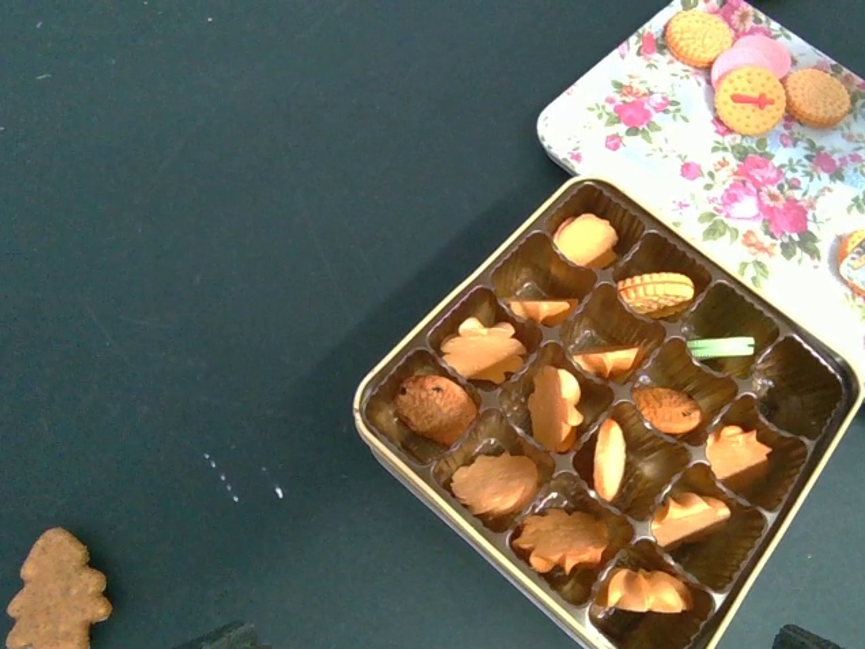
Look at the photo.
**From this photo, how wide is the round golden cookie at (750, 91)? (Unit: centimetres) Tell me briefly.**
4.8 centimetres wide.

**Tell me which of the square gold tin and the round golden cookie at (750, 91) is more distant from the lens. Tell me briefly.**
The round golden cookie is the more distant one.

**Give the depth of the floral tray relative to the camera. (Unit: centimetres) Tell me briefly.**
Depth: 38.2 centimetres.

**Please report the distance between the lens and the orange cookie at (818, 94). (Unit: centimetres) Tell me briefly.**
Looks like 40.8 centimetres.

